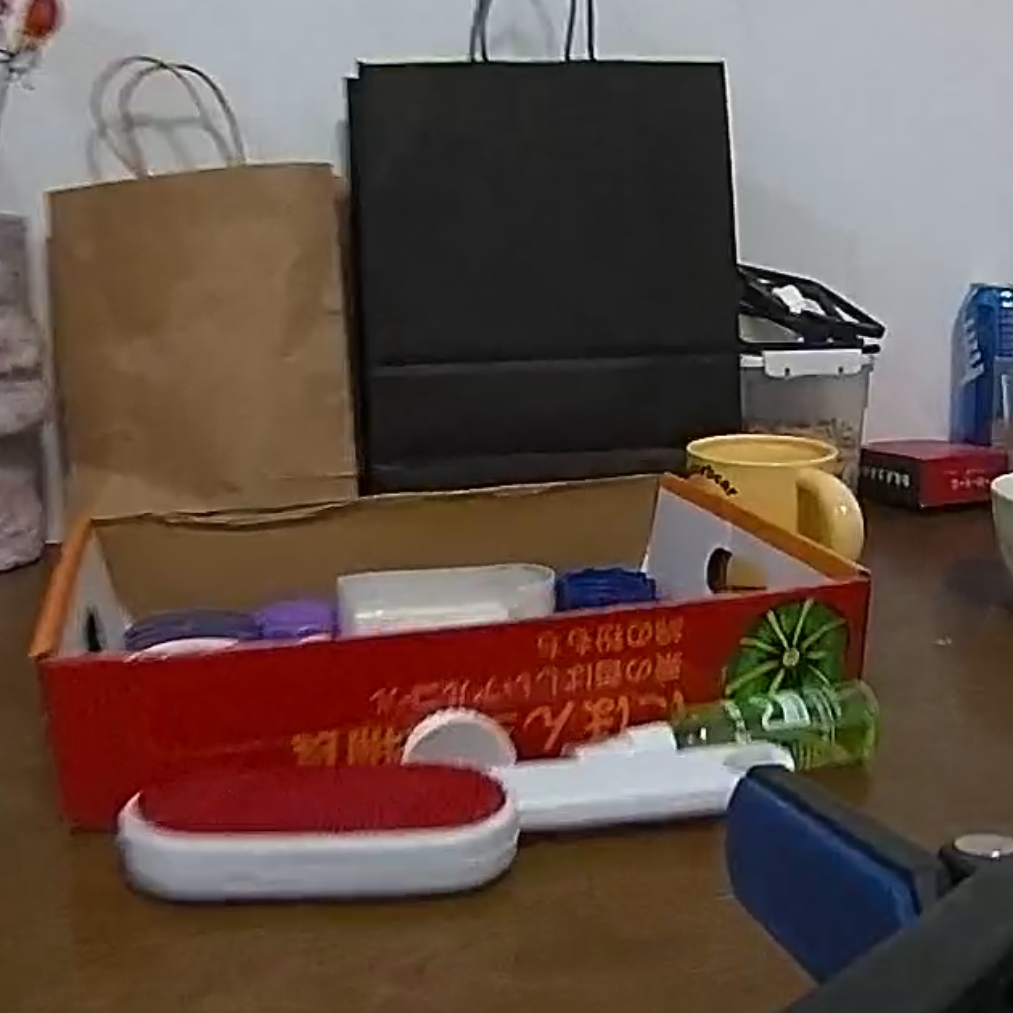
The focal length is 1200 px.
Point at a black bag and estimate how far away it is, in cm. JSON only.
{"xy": [545, 224], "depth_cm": 76.9}
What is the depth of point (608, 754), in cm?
42.8
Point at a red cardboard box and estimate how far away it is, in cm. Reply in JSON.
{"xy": [563, 682], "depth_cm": 44.7}
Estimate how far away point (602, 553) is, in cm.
67.7
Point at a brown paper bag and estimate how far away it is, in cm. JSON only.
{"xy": [196, 290], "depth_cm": 81.5}
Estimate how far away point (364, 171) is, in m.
0.76
